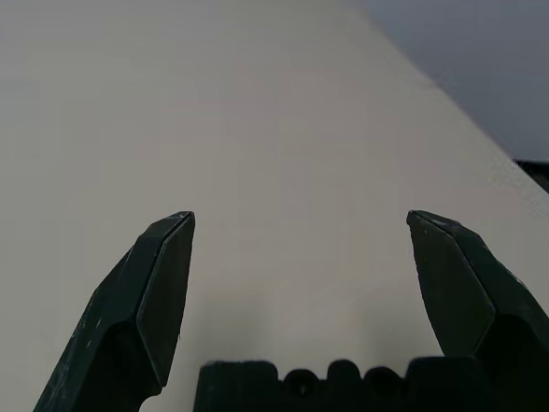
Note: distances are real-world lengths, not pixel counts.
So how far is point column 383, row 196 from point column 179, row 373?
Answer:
189 millimetres
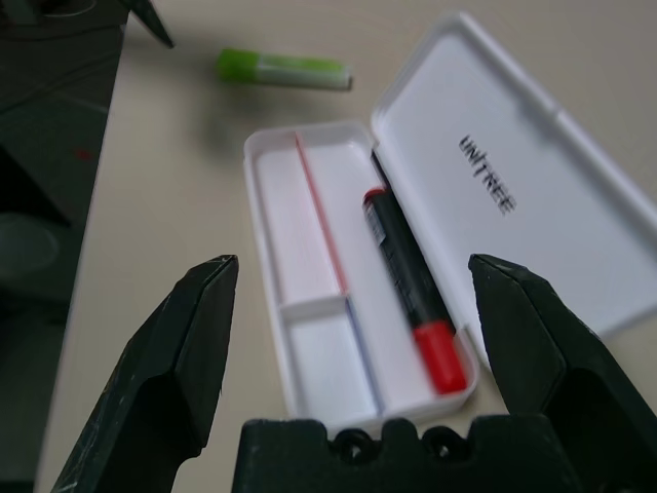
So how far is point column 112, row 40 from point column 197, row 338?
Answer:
1930 millimetres
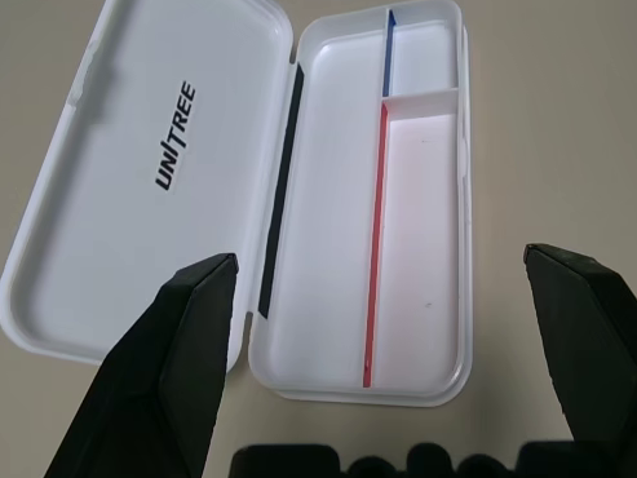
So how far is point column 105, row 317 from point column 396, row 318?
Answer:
107 millimetres
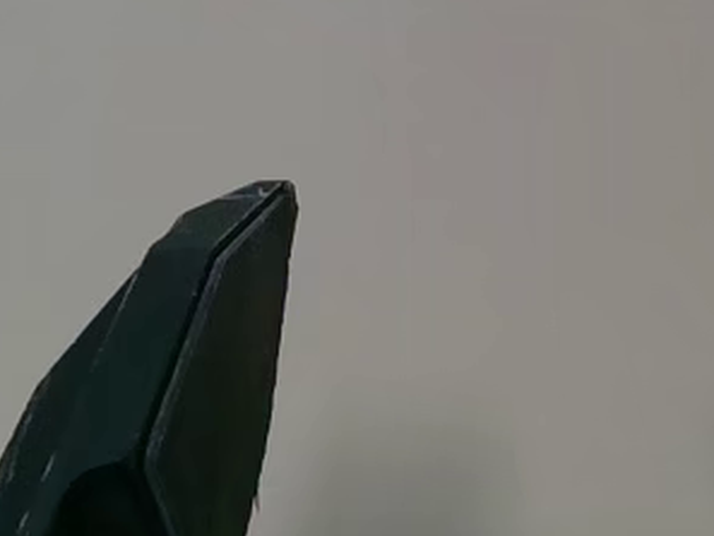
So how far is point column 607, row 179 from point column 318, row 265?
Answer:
84 millimetres
